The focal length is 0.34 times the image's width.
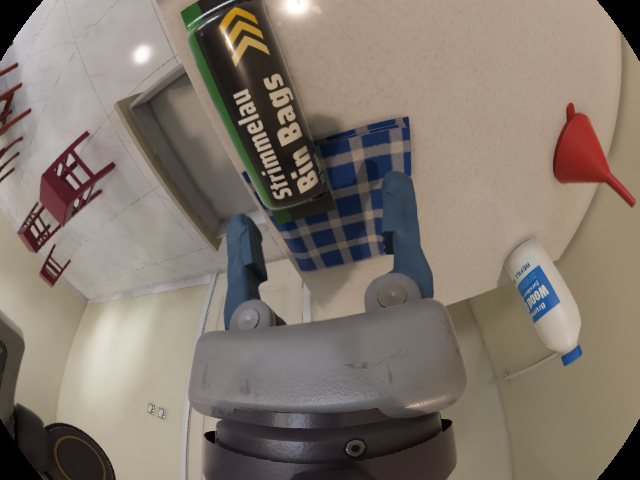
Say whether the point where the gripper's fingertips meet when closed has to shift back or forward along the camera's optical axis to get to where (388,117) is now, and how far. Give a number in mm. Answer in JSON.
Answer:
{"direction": "forward", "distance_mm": 31}

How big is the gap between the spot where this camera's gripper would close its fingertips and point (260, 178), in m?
0.04

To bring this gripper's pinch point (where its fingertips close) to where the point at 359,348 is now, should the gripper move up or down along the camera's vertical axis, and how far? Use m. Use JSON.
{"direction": "down", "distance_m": 0.042}

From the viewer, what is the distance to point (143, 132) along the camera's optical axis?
42.2 cm

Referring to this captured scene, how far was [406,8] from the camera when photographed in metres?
0.09

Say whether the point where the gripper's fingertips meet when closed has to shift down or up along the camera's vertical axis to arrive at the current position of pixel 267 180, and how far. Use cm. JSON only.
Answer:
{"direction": "up", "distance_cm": 1.8}

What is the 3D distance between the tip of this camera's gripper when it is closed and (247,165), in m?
0.05

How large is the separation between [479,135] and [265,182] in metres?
0.20

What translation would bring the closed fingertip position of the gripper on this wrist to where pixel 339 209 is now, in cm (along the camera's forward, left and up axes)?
(9.1, -2.1, 1.1)

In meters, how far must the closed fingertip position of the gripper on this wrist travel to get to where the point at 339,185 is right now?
0.08

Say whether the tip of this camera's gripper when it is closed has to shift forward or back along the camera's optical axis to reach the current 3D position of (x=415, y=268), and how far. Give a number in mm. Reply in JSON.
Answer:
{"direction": "back", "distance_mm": 52}

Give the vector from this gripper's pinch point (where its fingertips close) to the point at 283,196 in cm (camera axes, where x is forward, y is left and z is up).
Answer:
(1.6, 2.1, 0.9)

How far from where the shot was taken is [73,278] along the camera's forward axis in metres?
1.91

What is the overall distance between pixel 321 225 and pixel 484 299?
1011 millimetres

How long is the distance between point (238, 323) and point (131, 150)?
151.7 cm

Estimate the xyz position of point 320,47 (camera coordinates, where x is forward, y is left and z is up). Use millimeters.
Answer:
(113, 0, 134)

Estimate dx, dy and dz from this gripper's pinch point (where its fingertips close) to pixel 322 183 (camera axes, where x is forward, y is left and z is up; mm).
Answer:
(28, -4, 20)

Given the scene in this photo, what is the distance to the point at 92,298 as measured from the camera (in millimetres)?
2314

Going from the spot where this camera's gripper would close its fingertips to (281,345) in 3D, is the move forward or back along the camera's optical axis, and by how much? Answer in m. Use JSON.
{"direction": "back", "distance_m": 0.074}

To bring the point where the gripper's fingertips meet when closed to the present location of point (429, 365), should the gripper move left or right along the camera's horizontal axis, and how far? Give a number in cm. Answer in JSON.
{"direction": "right", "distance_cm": 2.3}
